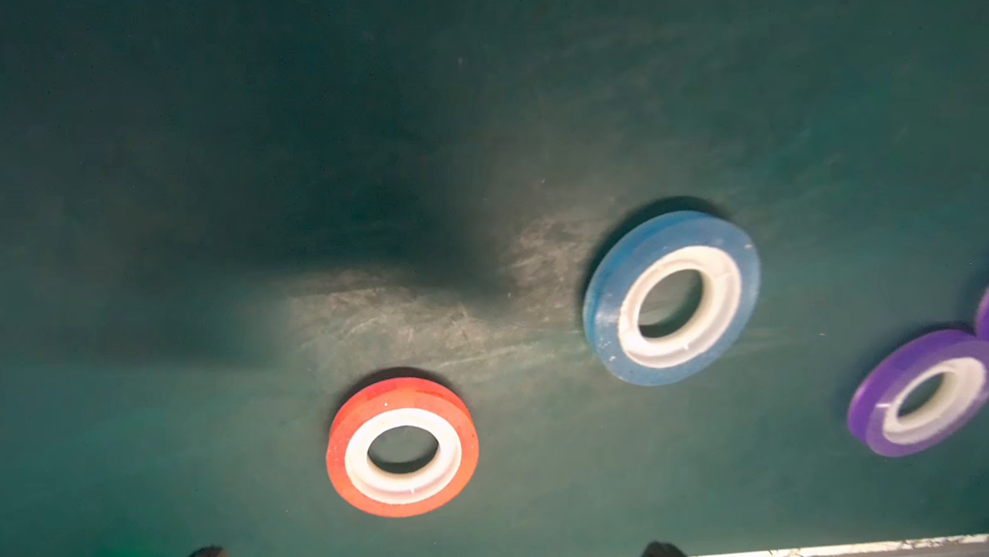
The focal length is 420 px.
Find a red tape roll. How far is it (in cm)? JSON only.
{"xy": [394, 402], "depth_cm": 13.8}
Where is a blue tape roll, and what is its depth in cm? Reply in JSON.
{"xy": [683, 240], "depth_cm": 12.4}
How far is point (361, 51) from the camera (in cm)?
9.7
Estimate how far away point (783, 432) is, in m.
0.178
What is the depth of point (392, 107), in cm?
10.3
